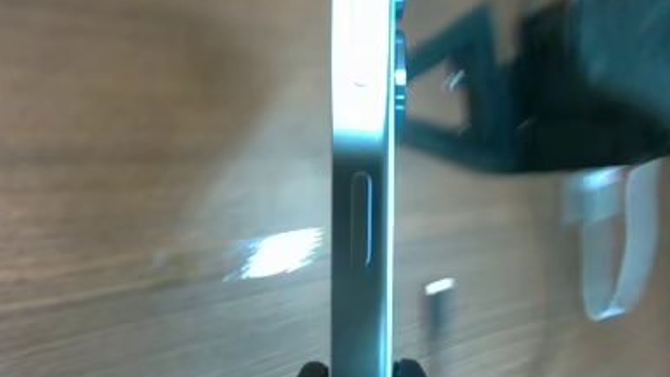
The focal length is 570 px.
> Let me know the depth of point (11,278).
8.0 inches.
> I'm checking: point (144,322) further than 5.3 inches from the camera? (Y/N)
Y.
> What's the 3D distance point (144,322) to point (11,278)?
2.1 inches.
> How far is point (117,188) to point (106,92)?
1.5 inches.
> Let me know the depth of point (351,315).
3.0 inches.
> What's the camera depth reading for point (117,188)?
9.1 inches.
